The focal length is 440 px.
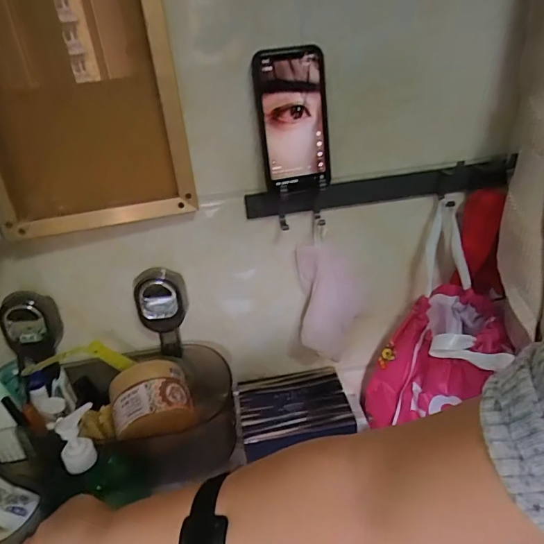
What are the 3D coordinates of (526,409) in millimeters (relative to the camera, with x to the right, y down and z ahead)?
(120, 65, 207)

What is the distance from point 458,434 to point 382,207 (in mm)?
365

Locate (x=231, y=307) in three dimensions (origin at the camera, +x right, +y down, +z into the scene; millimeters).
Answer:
(-57, 49, 623)

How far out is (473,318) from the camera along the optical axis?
2.143 feet

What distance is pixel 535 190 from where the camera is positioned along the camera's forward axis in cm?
49.8

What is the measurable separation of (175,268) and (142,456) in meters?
0.237

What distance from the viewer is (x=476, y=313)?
629mm

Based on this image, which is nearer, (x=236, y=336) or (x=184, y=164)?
(x=184, y=164)

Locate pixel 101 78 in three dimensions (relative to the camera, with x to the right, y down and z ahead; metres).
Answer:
(-0.178, -0.202, 0.461)

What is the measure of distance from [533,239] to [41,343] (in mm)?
613

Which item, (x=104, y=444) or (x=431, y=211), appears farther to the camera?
(x=431, y=211)

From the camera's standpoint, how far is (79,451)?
1.491ft

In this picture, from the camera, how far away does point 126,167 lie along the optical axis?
1.695ft

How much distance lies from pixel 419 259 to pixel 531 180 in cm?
17.0

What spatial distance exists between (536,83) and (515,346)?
35.3cm

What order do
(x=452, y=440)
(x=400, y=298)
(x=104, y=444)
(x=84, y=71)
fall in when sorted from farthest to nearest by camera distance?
1. (x=400, y=298)
2. (x=104, y=444)
3. (x=84, y=71)
4. (x=452, y=440)

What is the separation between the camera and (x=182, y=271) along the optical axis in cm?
59.6

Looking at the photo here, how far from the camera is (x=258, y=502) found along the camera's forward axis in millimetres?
305

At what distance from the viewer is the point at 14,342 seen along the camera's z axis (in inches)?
21.72

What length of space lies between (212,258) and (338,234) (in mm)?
169

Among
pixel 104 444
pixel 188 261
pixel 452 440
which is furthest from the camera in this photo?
pixel 188 261

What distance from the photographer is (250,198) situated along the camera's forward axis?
542 mm

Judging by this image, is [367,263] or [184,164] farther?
[367,263]
